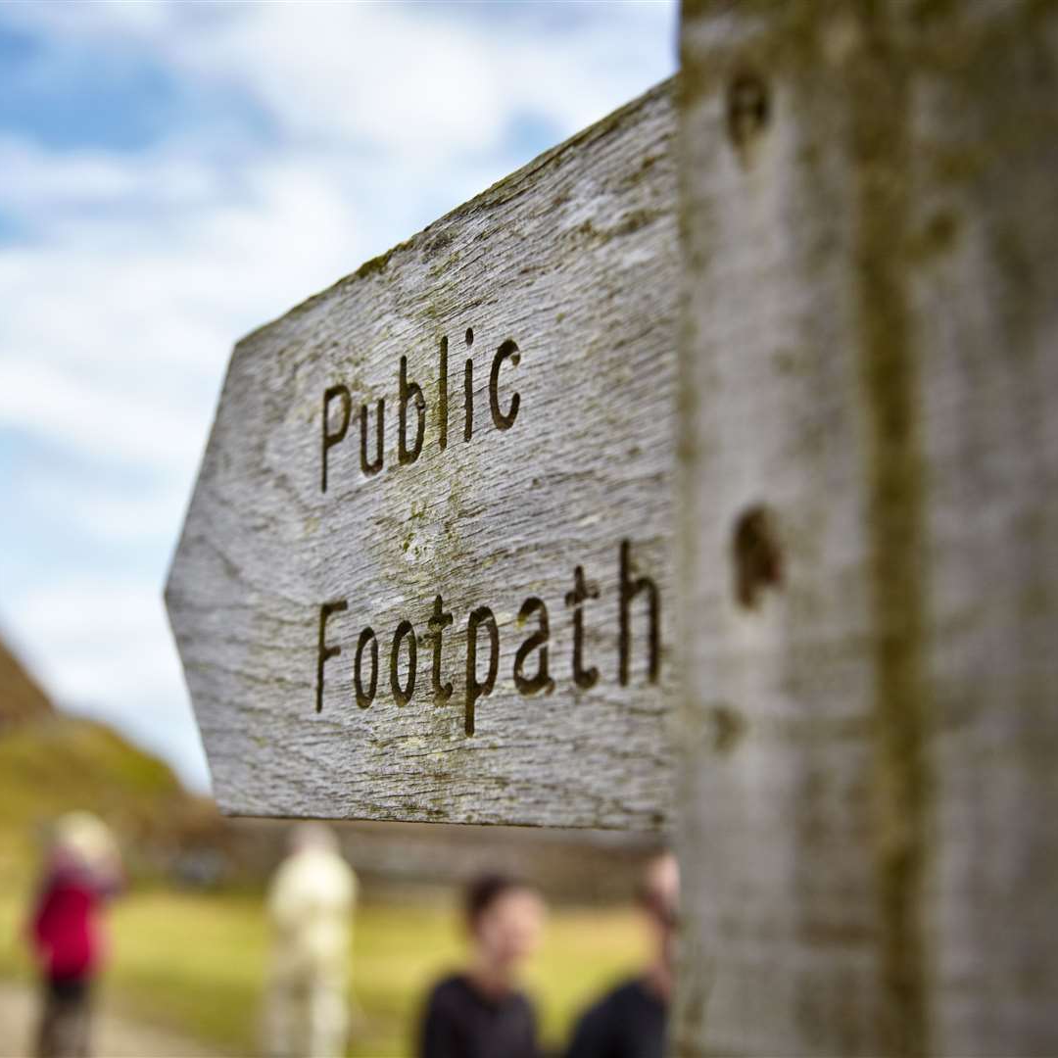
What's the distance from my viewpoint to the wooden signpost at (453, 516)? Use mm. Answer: 534
